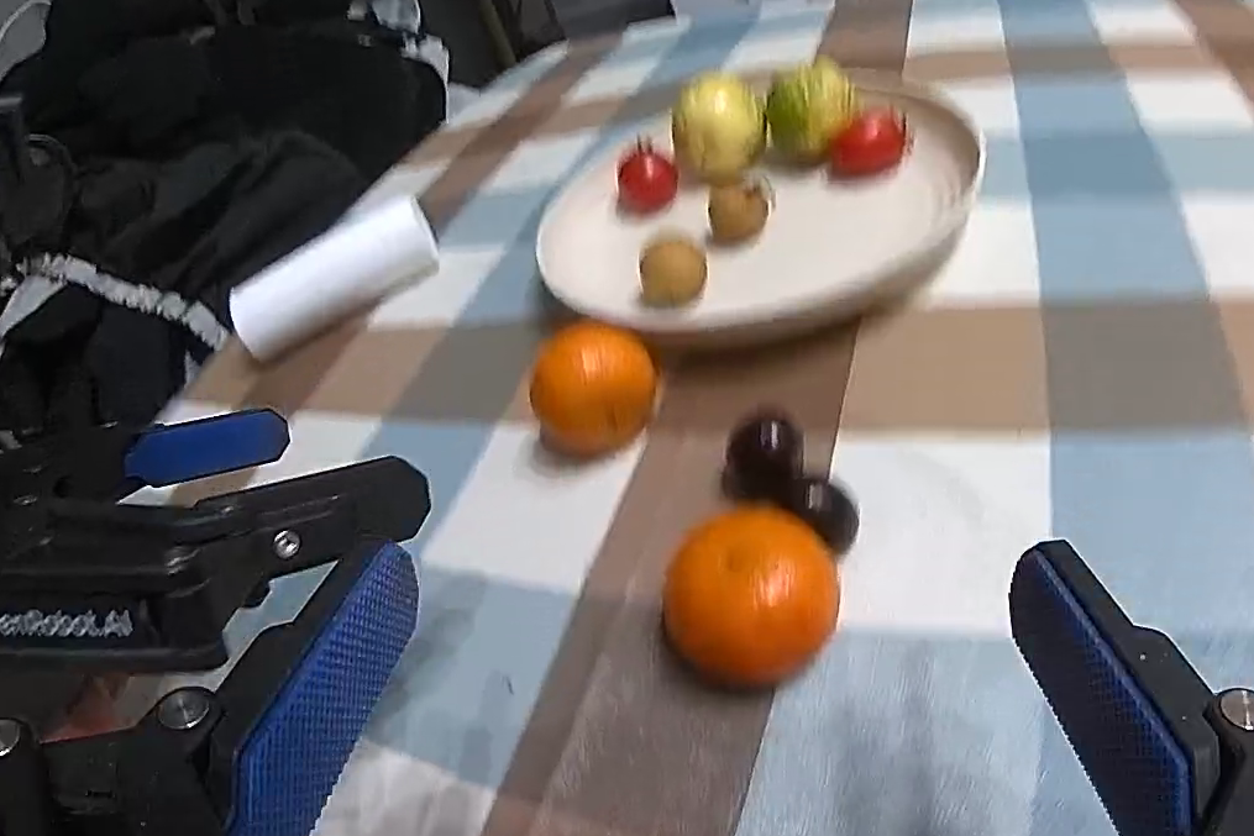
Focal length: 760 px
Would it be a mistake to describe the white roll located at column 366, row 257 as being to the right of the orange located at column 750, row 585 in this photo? Yes.
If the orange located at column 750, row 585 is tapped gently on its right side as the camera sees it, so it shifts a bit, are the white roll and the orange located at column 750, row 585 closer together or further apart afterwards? Closer together.
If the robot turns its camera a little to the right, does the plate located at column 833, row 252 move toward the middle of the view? Yes.
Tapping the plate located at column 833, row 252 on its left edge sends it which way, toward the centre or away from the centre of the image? Away from the centre.
